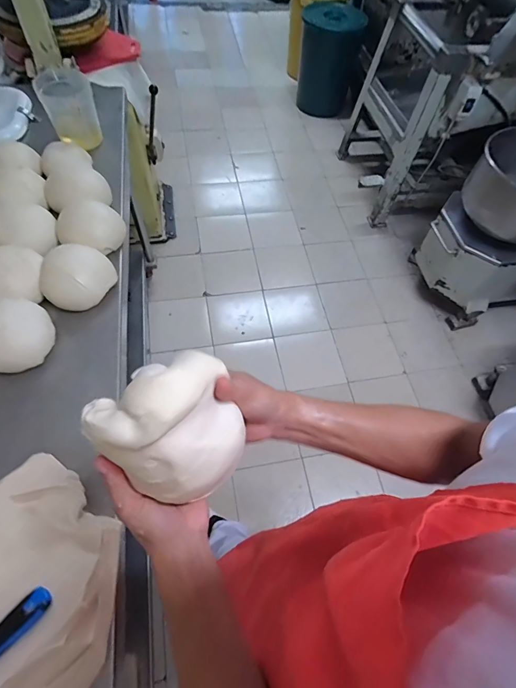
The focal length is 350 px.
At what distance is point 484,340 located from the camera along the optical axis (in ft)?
6.254

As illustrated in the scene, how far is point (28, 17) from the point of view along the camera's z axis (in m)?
1.171

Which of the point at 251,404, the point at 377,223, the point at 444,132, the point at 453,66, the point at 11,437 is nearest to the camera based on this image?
the point at 251,404

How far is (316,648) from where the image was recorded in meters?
0.235

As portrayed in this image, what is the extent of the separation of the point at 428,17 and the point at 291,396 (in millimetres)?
2371

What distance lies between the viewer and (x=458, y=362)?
1.703 meters

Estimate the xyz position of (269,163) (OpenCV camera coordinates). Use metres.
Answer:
(0.082, -1.211, 2.443)

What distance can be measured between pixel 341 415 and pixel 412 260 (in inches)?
73.57

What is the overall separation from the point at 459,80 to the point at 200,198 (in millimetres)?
1454

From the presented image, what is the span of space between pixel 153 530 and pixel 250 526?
1.147 metres

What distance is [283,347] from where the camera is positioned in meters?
1.720

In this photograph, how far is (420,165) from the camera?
2.406m

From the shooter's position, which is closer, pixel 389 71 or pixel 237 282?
pixel 237 282

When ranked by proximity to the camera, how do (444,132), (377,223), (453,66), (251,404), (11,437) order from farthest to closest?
(377,223) > (444,132) > (453,66) > (11,437) > (251,404)

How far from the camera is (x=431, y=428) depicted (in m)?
0.394

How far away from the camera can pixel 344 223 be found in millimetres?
2179

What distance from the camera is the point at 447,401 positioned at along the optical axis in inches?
62.02

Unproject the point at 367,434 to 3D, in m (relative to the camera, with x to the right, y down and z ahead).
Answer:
(0.127, 0.106, 0.398)

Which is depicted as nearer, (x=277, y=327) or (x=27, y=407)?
(x=27, y=407)

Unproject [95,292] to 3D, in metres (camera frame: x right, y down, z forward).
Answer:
(-0.353, -0.110, 0.783)

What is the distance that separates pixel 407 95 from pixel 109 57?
57.54 inches

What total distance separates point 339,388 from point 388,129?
1.453 meters

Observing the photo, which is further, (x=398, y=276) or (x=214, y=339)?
(x=398, y=276)
